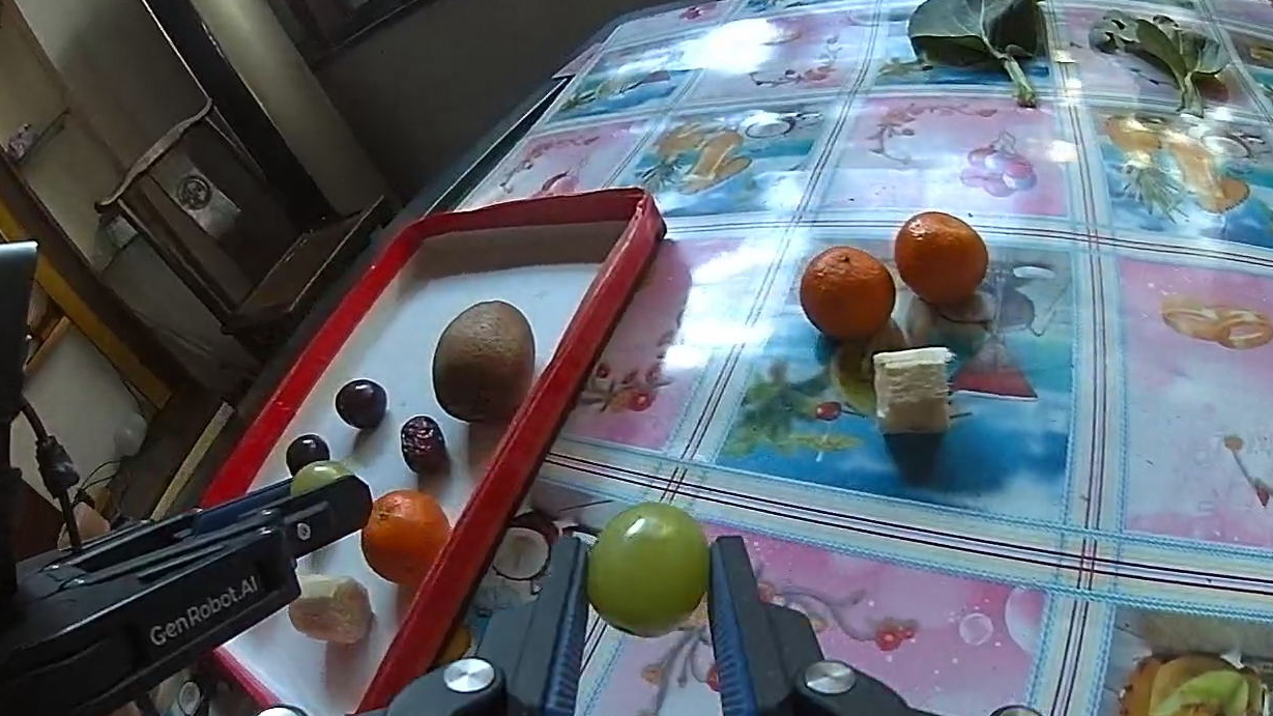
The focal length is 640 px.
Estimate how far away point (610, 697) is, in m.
0.18
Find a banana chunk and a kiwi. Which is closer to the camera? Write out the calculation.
Banana chunk: pixel (912, 385), depth ≈ 18.8 cm
Kiwi: pixel (486, 348), depth ≈ 26.1 cm
Depths: 18.8 < 26.1
Closer to the camera: banana chunk
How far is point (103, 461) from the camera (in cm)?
147.5
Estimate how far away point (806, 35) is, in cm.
44.4
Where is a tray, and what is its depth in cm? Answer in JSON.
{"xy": [567, 259], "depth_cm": 35.2}
